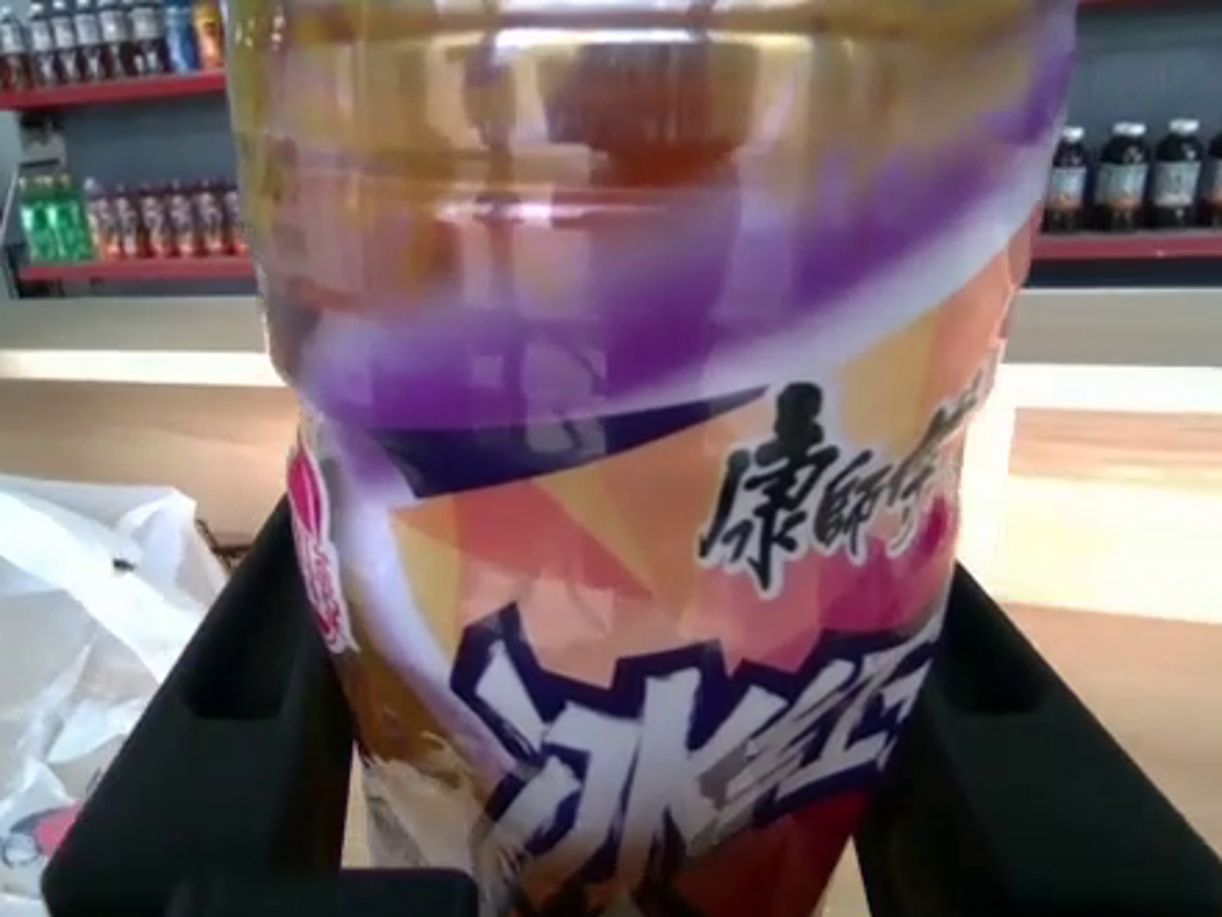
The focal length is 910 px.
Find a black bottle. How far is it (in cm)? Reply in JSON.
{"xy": [1120, 187], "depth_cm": 146.2}
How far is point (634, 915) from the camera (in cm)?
8.1
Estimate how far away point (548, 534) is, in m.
0.07
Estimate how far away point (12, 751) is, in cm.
41.6
